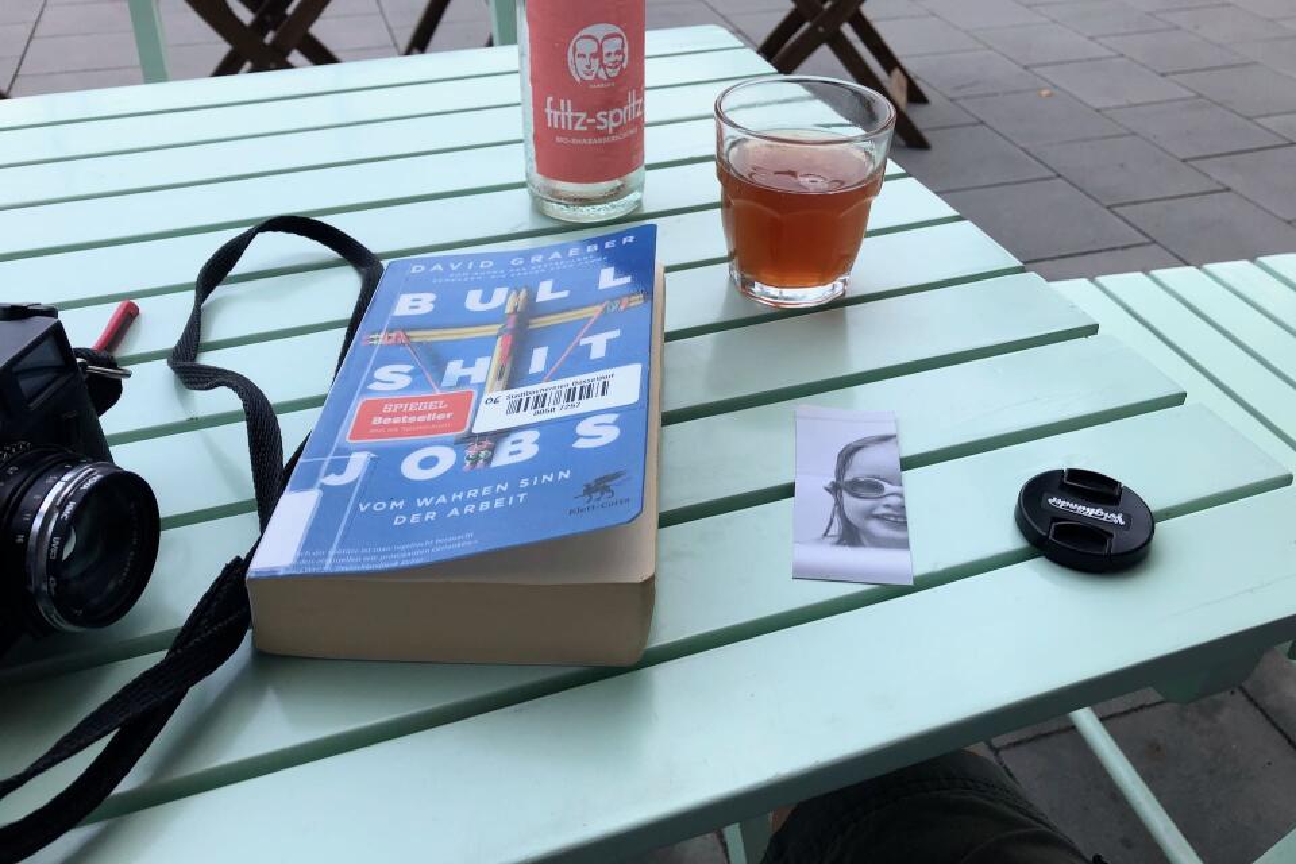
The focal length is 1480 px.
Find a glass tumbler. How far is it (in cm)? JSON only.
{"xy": [799, 181], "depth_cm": 61.6}
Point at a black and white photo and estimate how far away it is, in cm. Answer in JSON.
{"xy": [849, 498], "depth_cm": 52.1}
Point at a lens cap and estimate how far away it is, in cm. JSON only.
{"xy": [1084, 520], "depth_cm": 49.9}
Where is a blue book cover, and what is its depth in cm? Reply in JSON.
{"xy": [477, 412], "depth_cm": 50.3}
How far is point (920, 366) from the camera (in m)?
0.594
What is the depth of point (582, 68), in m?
0.631
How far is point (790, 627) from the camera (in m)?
0.476
